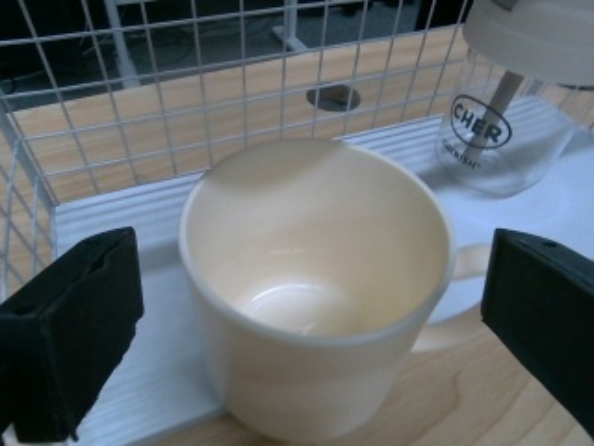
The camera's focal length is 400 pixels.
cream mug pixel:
(x=314, y=307)
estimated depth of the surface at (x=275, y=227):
17.9 cm
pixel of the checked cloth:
Not visible
